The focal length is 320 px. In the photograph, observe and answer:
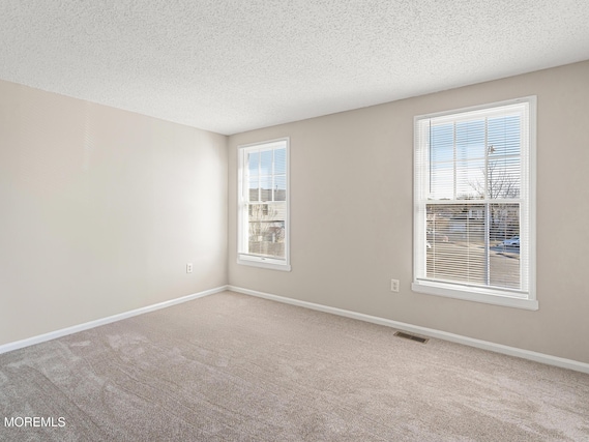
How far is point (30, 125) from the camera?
10.2 feet

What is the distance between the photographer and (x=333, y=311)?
407 cm

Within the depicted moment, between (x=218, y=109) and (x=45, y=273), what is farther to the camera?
(x=218, y=109)

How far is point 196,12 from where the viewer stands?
80.5 inches

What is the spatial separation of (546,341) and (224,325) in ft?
10.2

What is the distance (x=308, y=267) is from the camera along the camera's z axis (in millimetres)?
4301

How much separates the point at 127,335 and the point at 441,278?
334 cm

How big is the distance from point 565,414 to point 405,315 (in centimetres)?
155

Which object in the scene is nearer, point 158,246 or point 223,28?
point 223,28

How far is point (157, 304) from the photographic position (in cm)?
423

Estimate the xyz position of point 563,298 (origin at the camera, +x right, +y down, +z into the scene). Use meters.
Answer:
(2.29, 0.66, 2.72)

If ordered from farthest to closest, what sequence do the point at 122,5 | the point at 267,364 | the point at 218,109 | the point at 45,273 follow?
the point at 218,109 > the point at 45,273 > the point at 267,364 > the point at 122,5

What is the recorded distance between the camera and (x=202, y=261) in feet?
15.9

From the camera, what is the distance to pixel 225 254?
5.23 m

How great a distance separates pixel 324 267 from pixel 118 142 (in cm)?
296

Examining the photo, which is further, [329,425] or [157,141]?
[157,141]

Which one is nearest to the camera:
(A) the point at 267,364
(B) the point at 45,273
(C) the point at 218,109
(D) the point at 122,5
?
(D) the point at 122,5

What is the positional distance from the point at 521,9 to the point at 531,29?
0.29m

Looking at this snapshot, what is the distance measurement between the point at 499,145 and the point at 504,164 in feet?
0.61

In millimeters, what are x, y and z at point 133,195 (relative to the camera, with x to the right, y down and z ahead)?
(-2004, -320, 3956)

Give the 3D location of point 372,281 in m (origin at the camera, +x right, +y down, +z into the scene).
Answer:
(0.92, 0.71, 3.77)

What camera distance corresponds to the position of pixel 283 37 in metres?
2.32

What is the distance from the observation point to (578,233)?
2662mm
